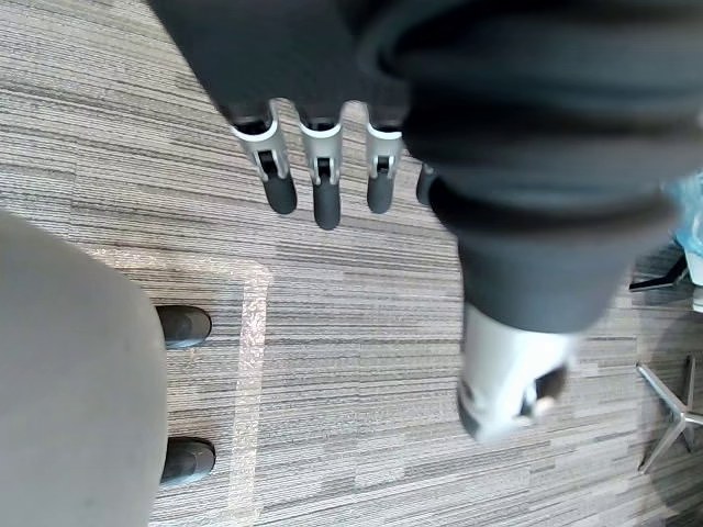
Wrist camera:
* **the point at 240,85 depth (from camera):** 8.0 centimeters.
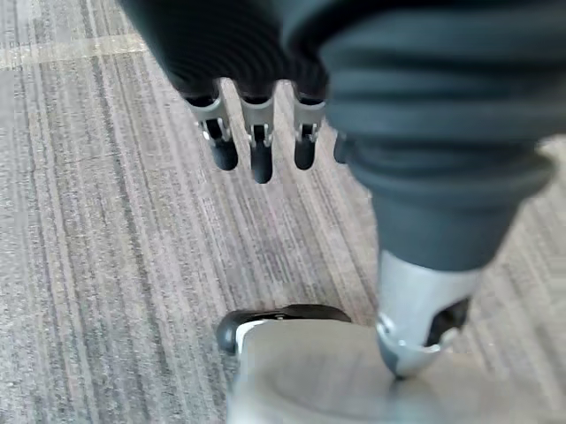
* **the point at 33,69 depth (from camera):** 43.6 centimeters.
